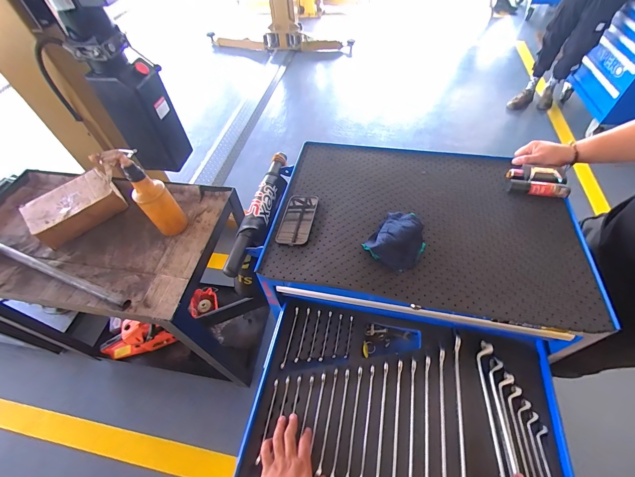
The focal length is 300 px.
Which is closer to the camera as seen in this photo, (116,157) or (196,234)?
(116,157)

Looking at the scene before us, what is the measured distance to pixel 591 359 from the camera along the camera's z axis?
0.863 meters

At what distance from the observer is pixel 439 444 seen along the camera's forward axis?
572 mm

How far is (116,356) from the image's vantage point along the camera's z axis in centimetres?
147.3

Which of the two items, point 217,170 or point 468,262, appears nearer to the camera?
point 468,262

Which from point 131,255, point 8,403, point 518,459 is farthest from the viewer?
point 8,403

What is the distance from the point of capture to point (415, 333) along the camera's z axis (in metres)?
0.713

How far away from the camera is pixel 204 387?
149.0 cm

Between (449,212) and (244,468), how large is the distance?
0.684 meters

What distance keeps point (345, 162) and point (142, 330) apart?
118.1cm

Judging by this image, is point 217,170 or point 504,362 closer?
point 504,362

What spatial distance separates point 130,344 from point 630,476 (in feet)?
7.381

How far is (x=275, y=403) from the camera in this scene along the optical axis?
0.627 m

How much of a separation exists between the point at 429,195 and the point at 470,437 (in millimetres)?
515

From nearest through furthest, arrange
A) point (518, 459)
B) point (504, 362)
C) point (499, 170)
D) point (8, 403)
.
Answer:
1. point (518, 459)
2. point (504, 362)
3. point (499, 170)
4. point (8, 403)

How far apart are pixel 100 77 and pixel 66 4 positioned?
0.198 metres

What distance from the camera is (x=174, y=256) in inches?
34.35

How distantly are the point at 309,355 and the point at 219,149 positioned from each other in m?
2.180

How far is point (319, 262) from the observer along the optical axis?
2.045ft

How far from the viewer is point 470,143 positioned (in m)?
2.272

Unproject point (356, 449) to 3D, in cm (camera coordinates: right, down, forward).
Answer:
(7.5, 40.4, 57.2)

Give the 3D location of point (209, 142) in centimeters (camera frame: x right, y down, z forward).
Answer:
(-93.4, -82.9, 259.3)

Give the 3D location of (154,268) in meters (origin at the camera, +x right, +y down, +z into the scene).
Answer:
(-0.472, 0.086, 0.864)
